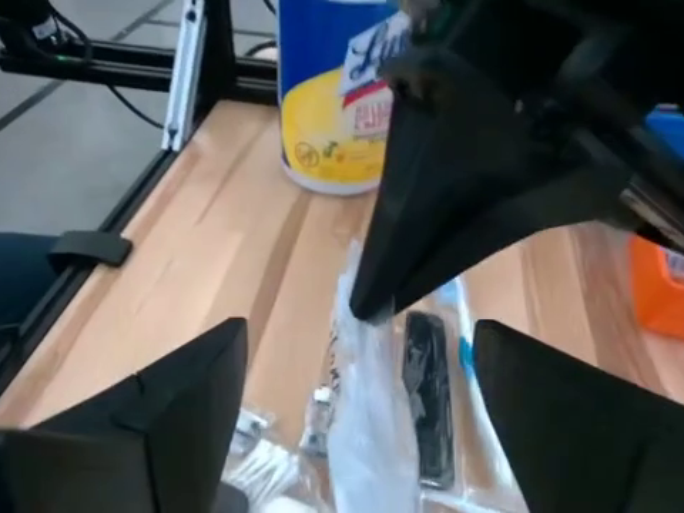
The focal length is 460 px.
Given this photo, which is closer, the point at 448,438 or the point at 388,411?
the point at 388,411

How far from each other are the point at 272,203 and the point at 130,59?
0.31 m

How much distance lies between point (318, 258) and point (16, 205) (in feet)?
5.23

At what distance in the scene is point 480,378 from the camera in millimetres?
103

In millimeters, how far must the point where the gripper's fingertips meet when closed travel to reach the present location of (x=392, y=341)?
43

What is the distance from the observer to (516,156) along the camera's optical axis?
123 mm

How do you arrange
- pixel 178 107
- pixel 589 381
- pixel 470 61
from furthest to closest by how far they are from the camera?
pixel 178 107, pixel 470 61, pixel 589 381

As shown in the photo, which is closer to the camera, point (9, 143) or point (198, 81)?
point (198, 81)

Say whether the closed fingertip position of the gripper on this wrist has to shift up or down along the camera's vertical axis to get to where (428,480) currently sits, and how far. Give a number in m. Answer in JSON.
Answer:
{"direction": "down", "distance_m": 0.100}

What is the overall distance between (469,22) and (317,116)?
0.882 feet

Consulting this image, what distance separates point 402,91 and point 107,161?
1.84 m

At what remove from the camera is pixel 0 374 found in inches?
10.93

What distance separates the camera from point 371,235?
0.482 feet

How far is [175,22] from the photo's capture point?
105.44 inches

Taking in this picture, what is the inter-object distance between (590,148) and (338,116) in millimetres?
270

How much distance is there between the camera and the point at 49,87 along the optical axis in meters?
2.06

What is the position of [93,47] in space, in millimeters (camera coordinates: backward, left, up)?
(-547, 304, 255)

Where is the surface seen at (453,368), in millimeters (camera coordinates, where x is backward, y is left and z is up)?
(-302, -72, -72)

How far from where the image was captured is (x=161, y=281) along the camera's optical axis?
33.8cm

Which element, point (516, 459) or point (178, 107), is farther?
point (178, 107)

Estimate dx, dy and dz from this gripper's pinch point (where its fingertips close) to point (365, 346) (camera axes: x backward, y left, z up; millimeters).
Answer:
(-37, -3, -9)

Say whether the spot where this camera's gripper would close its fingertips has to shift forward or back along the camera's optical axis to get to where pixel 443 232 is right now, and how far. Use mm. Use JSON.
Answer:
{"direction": "forward", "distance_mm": 28}

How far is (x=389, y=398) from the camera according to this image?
14.3 cm

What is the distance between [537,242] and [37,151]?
6.347ft

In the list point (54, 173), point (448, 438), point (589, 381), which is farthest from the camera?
point (54, 173)

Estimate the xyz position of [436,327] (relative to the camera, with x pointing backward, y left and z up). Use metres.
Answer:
(-0.317, -0.064, -0.048)

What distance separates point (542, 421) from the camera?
0.08m
